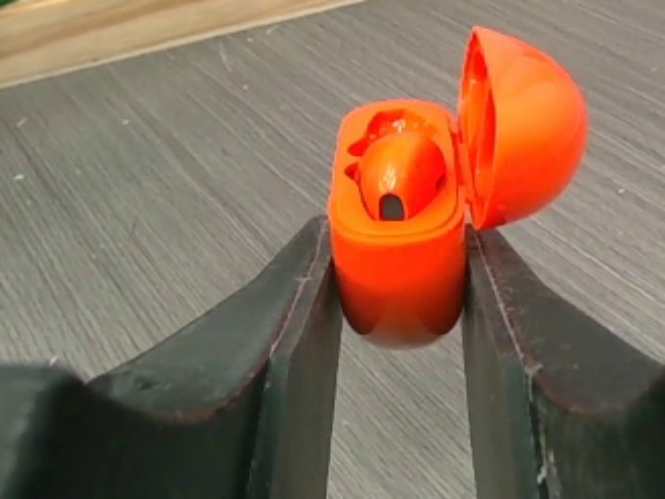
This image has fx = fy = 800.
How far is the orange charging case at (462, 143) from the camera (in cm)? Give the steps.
Real size ≈ 4.7 cm
Endpoints: (339, 294), (538, 50)
Size in pixels = √((538 - 339)² + (294 - 50)²) = 315 px
Depth = focal length × real size / size in pixels = 800 × 4.7 / 315 = 11.9 cm
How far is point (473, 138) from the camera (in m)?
0.123
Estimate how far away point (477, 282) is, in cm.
11.0
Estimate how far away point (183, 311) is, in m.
0.350
